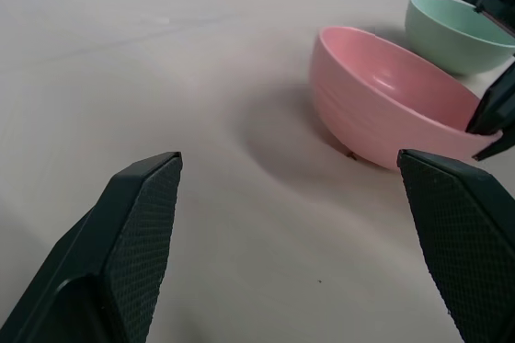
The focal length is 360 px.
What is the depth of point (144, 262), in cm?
7.1
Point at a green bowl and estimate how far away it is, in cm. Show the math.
Position in the image: (456, 38)
Edge pixels: (409, 5), (498, 65)
Span in pixels = √((498 − 409)² + (65 − 5)²) = 107 px
True span ≈ 11.3 cm
Depth = focal length × true span ÷ span in pixels = 360 × 11.3 ÷ 107 = 38.0 cm
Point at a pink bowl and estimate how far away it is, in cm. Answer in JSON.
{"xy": [384, 101], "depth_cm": 19.2}
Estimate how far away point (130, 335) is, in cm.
6.4
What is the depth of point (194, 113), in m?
0.26
